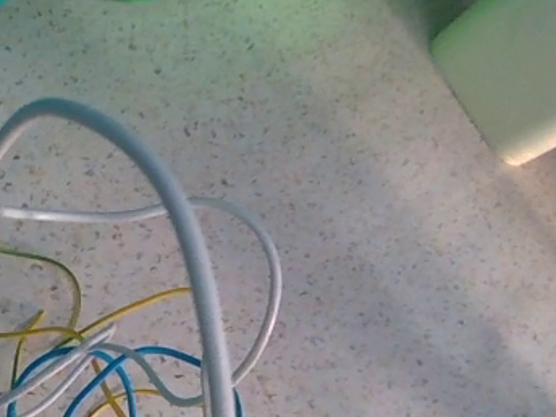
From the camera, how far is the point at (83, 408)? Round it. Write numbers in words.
twenty-three centimetres
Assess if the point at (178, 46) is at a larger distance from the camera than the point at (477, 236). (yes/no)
no
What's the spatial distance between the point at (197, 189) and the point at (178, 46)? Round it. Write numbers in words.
nine centimetres
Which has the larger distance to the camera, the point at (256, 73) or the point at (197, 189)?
the point at (256, 73)
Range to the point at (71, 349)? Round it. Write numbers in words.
twenty-three centimetres
